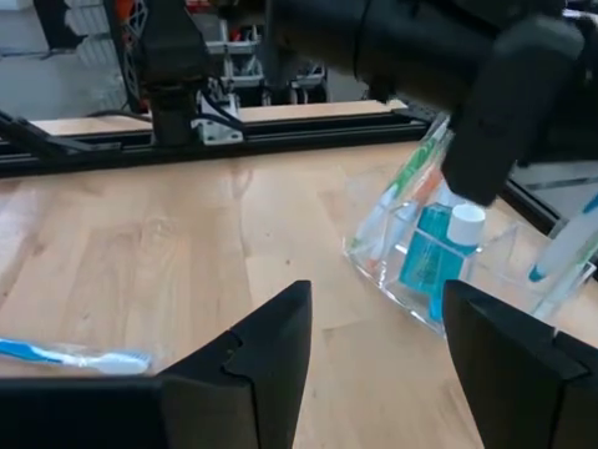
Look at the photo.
To get closer to the white cap at (x=465, y=230), which way should the gripper slide sideways in the camera's view, right or left?
right
With the gripper at the image centre, which of its sides is less likely to bump the white cap at (x=465, y=230), left or right?
left
